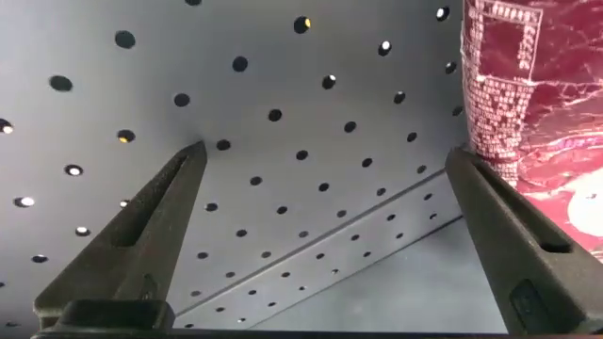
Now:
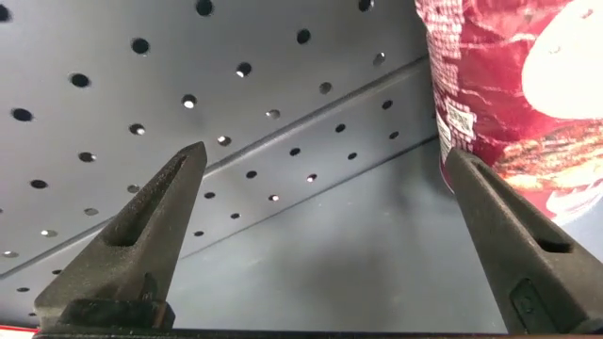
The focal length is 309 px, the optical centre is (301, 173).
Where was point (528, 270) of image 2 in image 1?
on the gripper
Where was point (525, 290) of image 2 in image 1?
on the gripper
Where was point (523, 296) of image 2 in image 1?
on the gripper
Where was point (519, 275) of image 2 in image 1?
on the gripper
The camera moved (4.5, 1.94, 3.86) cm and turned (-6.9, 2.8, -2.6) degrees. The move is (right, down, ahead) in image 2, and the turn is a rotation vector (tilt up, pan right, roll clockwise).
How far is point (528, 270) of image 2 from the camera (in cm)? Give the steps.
Match in image 1: it moves with the camera, so can't triangulate
Depth ≈ 8.1 cm
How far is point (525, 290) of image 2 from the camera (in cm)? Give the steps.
Match in image 1: it moves with the camera, so can't triangulate
Depth ≈ 8.1 cm
